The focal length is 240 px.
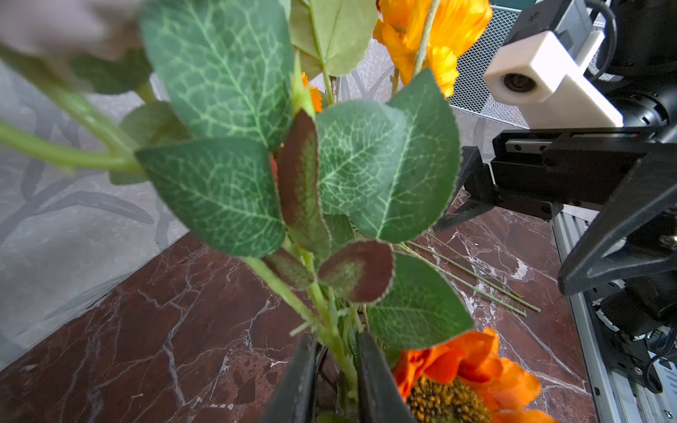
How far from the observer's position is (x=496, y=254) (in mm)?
527

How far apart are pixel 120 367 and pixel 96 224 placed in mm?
190

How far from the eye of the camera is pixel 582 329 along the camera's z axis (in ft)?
1.395

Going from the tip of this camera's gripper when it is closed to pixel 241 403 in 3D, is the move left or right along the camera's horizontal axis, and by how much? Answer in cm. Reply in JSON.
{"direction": "left", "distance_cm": 12.0}

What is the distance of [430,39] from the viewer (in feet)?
0.393

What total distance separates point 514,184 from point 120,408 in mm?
486

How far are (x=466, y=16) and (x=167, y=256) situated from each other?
1.660 ft

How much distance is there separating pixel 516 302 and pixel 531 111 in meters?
0.408

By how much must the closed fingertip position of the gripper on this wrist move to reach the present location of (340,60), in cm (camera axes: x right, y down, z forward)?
(0.1, -12.3, 2.7)

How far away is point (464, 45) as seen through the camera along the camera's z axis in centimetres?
12.4

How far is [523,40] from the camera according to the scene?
0.139m

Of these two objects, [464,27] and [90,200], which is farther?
[90,200]

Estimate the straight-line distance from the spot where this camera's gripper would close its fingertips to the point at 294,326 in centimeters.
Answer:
30.4

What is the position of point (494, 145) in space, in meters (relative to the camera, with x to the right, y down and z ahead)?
(0.146, -0.056, 0.220)

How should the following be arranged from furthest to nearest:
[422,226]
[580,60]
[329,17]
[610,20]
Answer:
[610,20], [580,60], [329,17], [422,226]

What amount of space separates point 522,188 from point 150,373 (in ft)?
1.538

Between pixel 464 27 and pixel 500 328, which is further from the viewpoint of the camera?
pixel 500 328

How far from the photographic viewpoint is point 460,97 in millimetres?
548

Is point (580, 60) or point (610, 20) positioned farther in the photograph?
point (610, 20)

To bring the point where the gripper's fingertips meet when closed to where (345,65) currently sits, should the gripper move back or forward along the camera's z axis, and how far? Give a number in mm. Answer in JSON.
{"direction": "forward", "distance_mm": 30}

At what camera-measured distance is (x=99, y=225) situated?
0.348 m

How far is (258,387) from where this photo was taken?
0.309m

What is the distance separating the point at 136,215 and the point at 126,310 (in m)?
0.138

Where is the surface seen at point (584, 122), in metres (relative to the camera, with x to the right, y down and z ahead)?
(0.167, -0.056, 0.160)

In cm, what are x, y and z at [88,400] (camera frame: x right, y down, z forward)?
(-29.5, 21.2, 28.0)

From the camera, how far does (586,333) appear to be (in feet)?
1.379

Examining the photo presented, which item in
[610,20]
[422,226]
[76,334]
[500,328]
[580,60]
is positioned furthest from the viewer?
[500,328]
